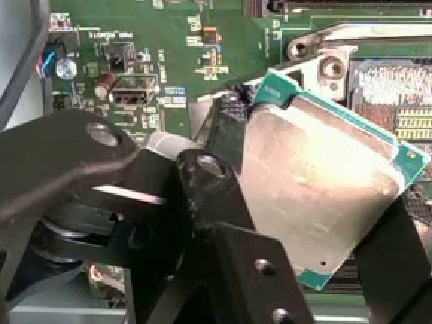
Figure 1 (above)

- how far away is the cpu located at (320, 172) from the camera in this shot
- ~14.4 cm
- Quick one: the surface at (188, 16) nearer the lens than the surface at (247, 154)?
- no
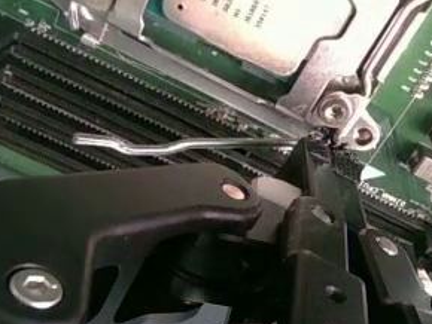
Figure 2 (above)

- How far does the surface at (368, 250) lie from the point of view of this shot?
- ~11.8 cm
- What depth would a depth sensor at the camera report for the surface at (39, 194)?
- ~9.0 cm
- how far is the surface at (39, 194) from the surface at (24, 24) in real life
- ~9.3 cm
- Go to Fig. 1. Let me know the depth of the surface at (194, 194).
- ~10.9 cm
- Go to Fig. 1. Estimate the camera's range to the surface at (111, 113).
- ~23.7 cm
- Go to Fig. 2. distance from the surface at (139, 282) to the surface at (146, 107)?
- ~7.6 cm
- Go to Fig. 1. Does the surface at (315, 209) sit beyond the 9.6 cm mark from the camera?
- yes
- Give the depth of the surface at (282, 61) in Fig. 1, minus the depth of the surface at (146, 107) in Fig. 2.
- 4.5 cm
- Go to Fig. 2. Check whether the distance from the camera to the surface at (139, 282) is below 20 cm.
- yes
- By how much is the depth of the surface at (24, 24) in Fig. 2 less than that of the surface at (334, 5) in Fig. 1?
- 3.5 cm
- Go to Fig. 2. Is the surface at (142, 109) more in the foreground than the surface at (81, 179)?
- no
